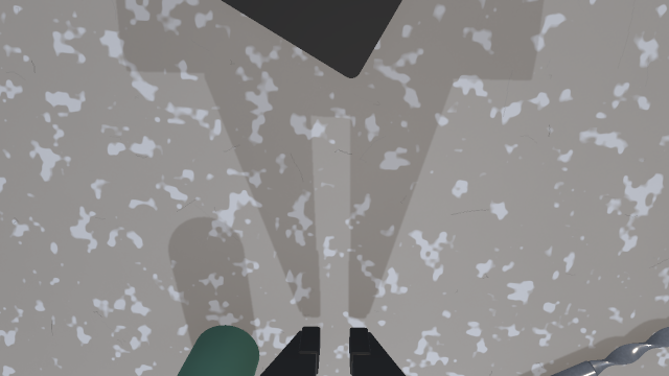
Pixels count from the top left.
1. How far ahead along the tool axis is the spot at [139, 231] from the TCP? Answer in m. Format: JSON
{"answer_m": 0.006}
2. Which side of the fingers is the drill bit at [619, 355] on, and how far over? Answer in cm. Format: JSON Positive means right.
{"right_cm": 11.0}
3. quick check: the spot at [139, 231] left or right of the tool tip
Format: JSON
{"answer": "left"}
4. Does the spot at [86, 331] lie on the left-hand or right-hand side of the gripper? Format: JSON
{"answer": "left"}
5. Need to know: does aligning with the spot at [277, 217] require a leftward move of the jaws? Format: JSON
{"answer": true}
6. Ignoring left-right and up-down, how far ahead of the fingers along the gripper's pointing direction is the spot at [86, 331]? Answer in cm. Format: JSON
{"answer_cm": 0.8}
